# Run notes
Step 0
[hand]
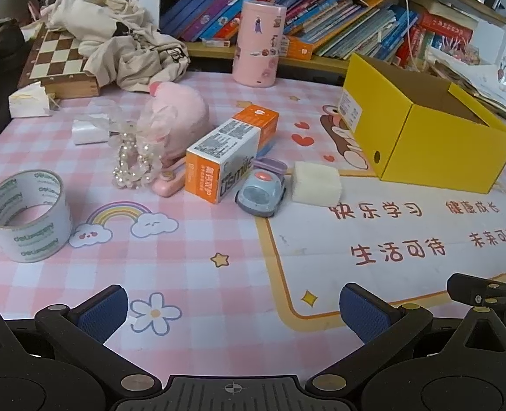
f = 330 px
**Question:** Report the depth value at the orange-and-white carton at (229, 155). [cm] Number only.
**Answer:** 31.9

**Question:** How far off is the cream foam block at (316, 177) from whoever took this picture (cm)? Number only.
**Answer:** 35.4

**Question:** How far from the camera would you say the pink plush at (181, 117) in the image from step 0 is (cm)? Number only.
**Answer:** 35.4

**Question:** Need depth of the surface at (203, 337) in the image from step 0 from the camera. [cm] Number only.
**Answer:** 22.9

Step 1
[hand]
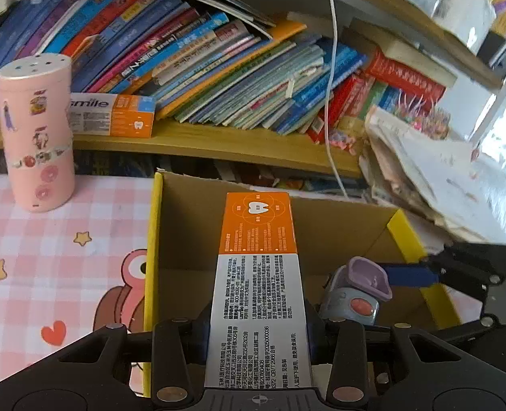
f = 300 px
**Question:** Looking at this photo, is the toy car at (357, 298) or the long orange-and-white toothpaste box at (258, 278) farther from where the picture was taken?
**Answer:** toy car

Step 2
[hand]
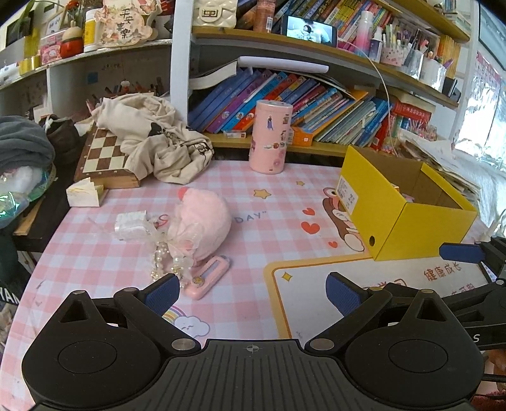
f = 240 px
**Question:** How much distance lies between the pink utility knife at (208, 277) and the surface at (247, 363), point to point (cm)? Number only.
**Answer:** 23.6

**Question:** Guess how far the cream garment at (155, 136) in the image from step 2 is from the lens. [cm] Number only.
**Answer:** 42.8

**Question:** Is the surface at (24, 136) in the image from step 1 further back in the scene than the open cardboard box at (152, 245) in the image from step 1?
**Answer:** Yes.

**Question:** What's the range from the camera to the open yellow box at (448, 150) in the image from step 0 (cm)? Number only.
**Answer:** 39.6

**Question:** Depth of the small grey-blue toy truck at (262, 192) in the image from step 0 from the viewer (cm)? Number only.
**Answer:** 31.5

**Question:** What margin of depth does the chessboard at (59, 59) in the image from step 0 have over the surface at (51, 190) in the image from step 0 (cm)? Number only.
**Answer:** 16.9

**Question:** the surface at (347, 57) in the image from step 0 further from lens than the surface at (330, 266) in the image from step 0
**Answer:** Yes.

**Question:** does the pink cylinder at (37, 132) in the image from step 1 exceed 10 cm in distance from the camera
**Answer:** Yes.

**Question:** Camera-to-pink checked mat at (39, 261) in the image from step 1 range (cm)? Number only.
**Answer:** 24.6

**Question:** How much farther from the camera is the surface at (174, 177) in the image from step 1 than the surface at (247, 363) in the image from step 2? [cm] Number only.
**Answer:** 16.7

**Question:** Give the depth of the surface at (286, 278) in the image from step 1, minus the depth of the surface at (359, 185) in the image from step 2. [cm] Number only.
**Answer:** -28.7

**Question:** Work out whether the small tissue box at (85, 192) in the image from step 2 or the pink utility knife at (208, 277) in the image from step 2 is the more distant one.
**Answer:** small tissue box

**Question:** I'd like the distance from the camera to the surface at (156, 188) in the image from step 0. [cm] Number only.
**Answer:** 32.7

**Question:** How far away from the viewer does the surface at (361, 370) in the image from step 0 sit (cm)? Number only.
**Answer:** 6.4

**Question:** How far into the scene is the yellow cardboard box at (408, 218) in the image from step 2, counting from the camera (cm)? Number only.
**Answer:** 29.7

